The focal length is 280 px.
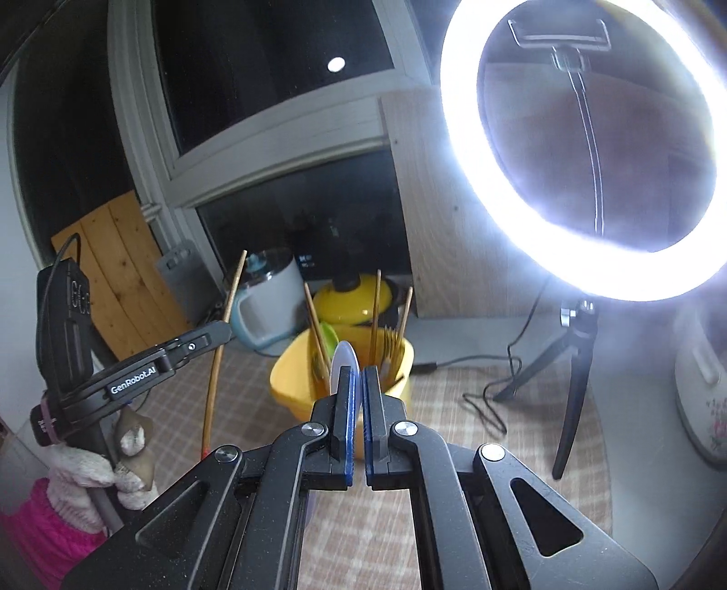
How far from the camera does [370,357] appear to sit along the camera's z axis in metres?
0.322

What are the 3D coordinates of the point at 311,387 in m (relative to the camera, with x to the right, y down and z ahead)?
(-0.060, 0.111, 0.345)

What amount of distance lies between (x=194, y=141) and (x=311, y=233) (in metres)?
0.406

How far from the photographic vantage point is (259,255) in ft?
2.034

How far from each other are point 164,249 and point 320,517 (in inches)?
30.90

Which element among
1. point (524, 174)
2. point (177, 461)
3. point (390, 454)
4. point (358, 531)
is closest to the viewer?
point (390, 454)

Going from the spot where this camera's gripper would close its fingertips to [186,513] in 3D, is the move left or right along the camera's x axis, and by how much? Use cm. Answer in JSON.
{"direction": "left", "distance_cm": 4.5}

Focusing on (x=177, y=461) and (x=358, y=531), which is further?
(x=177, y=461)

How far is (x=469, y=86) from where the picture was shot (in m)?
0.156

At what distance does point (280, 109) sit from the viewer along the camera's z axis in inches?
17.00

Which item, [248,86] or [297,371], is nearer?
[297,371]

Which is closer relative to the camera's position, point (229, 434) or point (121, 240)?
point (229, 434)

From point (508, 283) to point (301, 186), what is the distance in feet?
1.559

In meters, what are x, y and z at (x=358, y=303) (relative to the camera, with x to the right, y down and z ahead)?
(0.000, 0.003, 0.461)

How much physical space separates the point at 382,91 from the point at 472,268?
346mm

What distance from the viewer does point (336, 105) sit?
15.94 inches

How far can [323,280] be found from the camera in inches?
28.38

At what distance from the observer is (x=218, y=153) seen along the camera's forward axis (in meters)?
0.515

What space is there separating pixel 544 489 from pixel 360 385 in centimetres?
9.0

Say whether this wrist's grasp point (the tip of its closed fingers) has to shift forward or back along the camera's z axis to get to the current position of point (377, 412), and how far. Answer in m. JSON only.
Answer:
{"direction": "back", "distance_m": 0.041}

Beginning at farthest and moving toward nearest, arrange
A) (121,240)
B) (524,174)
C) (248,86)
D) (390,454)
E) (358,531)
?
(121,240) → (248,86) → (358,531) → (524,174) → (390,454)

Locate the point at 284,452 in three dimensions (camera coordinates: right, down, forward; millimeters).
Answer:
(-21, 42, 68)

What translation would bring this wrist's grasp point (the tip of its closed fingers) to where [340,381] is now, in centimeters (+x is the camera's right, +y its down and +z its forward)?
(-0.8, -0.5, -2.0)

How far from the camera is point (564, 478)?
0.693 ft

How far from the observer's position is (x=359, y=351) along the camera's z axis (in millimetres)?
335

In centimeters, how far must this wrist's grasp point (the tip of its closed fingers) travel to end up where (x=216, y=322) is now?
13.7

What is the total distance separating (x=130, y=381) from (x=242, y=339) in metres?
0.425
